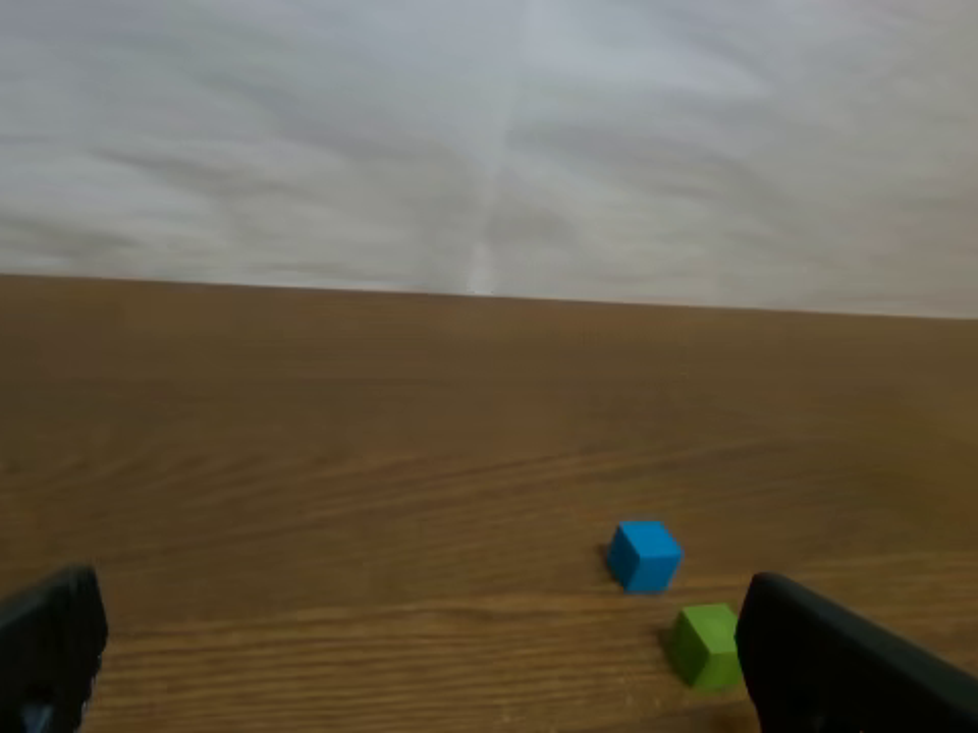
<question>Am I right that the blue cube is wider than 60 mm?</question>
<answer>No</answer>
